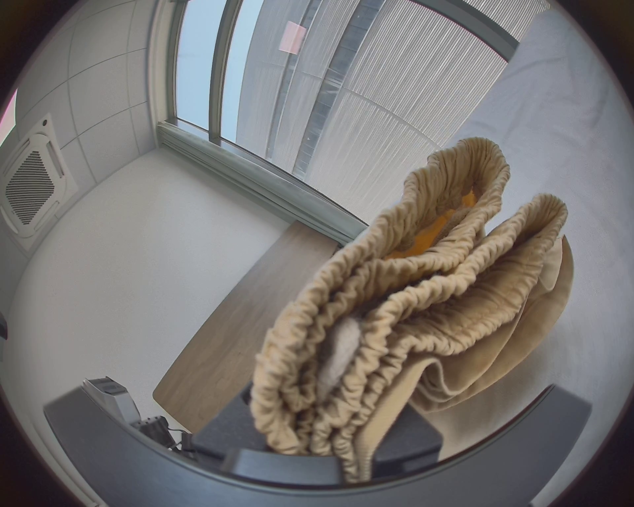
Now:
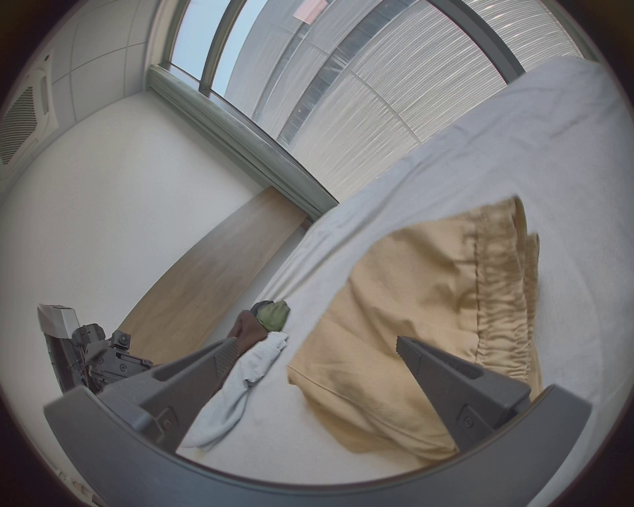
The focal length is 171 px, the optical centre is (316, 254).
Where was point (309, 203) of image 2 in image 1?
[337, 230]
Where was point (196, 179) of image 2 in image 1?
[222, 226]
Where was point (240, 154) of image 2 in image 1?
[260, 195]
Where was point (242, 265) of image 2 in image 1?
[280, 306]
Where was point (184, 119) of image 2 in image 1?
[200, 170]
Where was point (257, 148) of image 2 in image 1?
[275, 186]
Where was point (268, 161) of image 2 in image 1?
[288, 197]
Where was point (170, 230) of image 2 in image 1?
[204, 280]
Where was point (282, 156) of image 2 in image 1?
[301, 189]
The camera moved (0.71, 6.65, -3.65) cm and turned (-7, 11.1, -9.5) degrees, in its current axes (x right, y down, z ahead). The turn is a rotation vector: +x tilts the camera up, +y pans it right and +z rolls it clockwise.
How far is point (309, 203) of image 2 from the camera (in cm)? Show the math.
Match in image 1: (337, 230)
Lens distortion: small
Corrected for the turn = (337, 230) rotated by (7, -11.1, 9.5) degrees = (309, 210)
Disparity in y = 210 − 203 = 7 px, too small to triangulate
Estimated depth ≈ 125.6 cm
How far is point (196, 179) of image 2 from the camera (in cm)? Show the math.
Match in image 1: (222, 226)
Lens distortion: too large to triangulate
Estimated depth ≈ 101.9 cm
